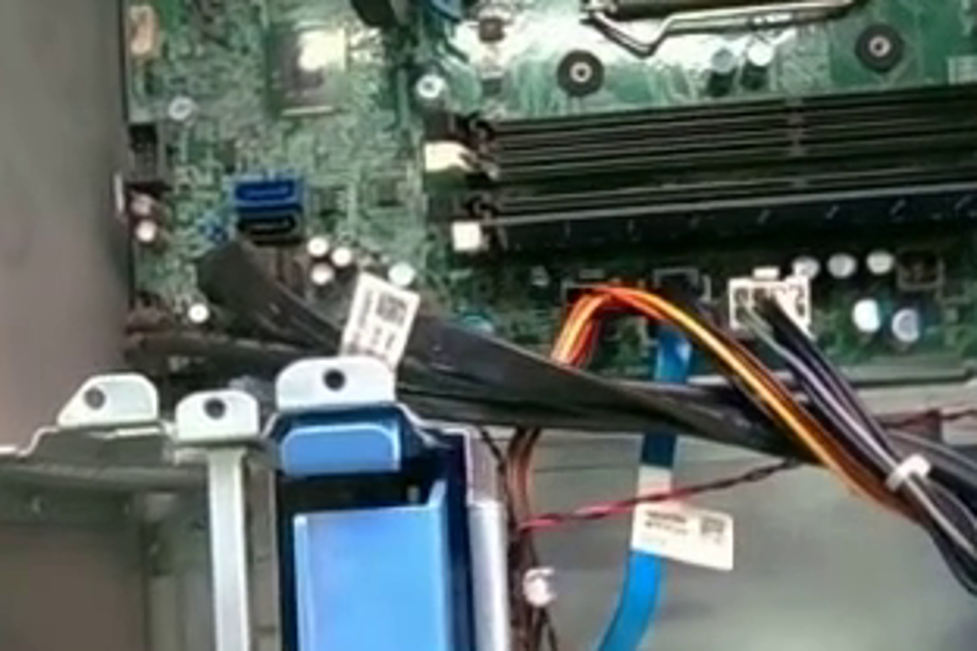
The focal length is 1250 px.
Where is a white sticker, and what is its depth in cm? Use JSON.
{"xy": [684, 533], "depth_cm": 27.2}
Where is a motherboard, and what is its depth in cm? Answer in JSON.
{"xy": [508, 23], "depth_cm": 31.9}
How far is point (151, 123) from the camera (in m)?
0.321
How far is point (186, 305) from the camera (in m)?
0.324
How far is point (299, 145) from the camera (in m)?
0.323
